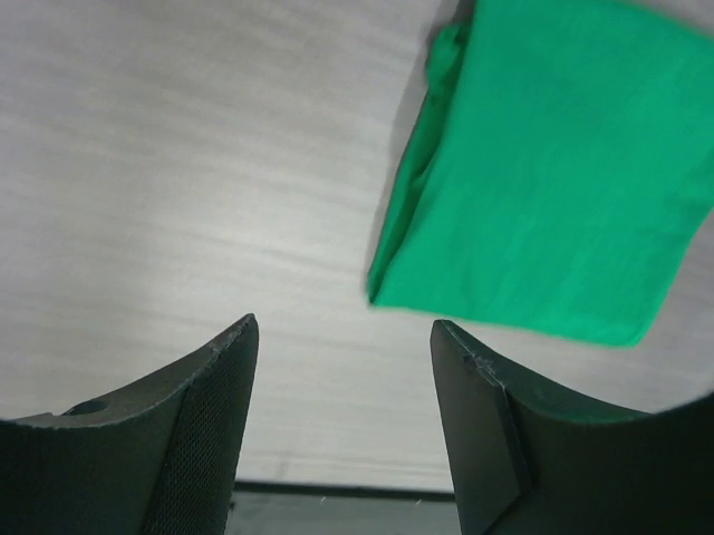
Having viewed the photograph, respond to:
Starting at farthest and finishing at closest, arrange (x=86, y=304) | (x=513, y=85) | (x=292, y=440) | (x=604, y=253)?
(x=292, y=440), (x=604, y=253), (x=86, y=304), (x=513, y=85)

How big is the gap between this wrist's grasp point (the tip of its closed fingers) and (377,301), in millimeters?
165

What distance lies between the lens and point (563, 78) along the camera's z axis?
0.881 ft

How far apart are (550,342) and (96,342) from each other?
0.36 m

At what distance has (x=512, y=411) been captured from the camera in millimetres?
77

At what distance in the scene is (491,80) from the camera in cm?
25.7

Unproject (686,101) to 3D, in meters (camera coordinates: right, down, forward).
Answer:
(0.216, -0.111, 0.285)

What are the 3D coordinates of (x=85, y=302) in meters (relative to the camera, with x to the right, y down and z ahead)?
(-0.180, 0.022, 0.287)

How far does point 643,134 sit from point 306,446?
361mm

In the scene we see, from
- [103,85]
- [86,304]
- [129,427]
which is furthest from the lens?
[86,304]

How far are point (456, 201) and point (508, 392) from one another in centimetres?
22.1

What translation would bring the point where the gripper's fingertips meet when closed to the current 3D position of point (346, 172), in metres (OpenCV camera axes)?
(-0.004, -0.080, 0.129)

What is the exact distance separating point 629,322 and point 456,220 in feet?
0.60

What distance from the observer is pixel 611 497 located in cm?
5.4

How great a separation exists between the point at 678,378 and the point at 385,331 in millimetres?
331

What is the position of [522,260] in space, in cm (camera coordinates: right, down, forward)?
(12.1, -0.7, 32.1)

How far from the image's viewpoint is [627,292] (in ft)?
1.12

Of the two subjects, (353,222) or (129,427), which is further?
(353,222)

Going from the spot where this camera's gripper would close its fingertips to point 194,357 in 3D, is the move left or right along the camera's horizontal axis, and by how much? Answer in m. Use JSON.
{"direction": "left", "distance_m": 0.035}

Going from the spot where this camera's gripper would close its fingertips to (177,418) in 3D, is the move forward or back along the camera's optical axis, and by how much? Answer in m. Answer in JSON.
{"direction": "back", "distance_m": 0.073}

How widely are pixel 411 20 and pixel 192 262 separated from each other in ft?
0.65

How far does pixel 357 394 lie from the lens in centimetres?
37.2

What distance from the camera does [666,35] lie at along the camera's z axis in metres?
0.26

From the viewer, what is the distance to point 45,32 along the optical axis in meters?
0.22

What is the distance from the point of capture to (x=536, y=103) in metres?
0.27

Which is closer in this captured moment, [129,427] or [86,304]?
[129,427]
